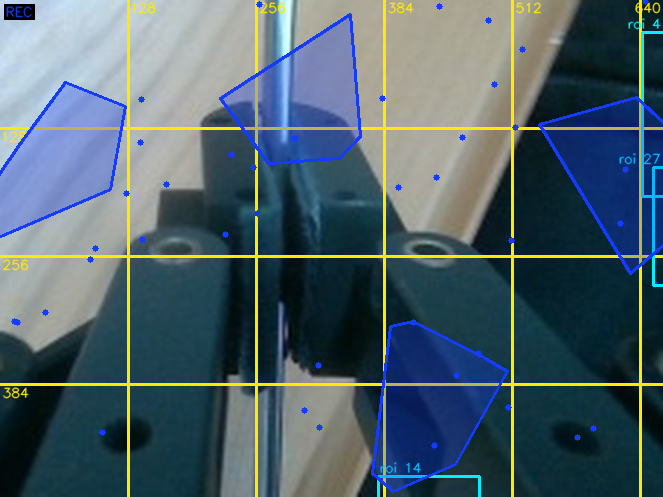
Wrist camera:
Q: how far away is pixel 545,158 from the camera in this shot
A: Close to 217 mm.
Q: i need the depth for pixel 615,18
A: Looks like 221 mm.
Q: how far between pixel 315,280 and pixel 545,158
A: The distance is about 154 mm.
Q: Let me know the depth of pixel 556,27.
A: Close to 196 mm.
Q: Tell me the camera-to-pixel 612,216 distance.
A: 209 mm from the camera.
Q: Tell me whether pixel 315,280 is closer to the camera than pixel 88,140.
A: Yes
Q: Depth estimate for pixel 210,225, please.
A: Its depth is about 85 mm.
